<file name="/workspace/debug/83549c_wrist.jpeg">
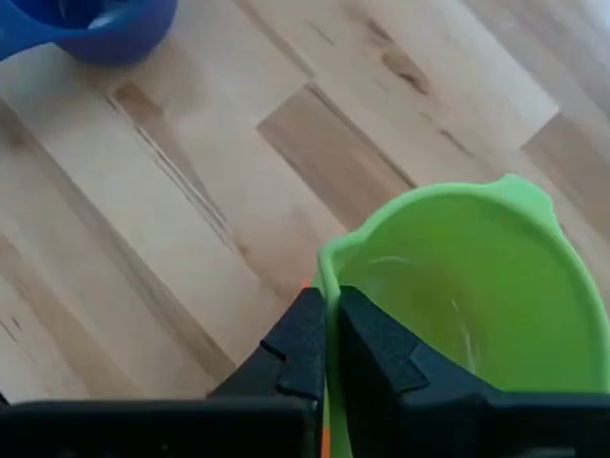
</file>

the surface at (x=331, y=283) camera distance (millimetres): 100
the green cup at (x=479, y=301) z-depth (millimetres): 144
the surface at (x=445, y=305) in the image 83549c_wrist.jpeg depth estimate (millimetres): 148
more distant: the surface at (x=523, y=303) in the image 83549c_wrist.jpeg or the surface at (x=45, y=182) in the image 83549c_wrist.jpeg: surface at (x=45, y=182) in the image 83549c_wrist.jpeg
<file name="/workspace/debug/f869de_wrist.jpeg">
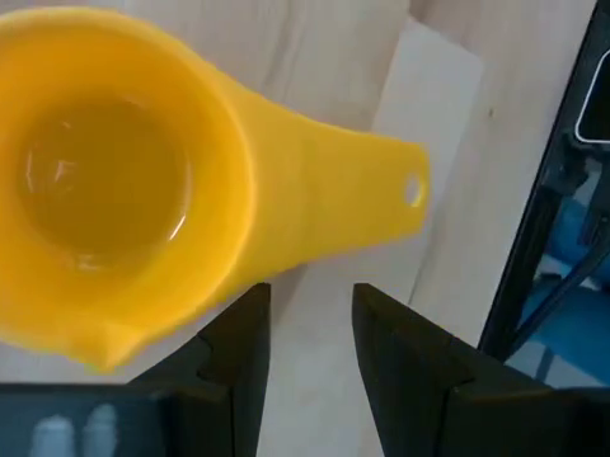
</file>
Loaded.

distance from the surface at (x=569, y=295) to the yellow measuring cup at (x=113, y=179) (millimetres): 207
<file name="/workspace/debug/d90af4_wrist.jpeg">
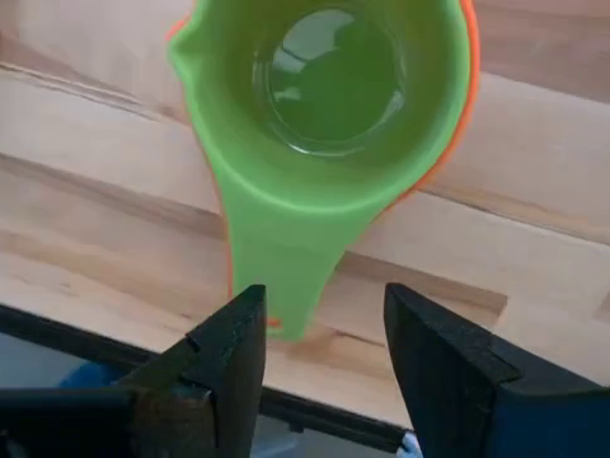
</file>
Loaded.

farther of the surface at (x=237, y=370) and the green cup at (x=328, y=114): green cup at (x=328, y=114)
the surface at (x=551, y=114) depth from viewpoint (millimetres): 164
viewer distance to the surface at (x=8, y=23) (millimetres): 177
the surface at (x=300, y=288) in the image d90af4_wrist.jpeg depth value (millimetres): 144
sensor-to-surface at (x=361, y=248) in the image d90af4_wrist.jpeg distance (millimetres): 195
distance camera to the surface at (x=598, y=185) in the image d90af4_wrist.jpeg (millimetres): 172
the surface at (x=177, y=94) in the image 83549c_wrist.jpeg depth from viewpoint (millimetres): 230
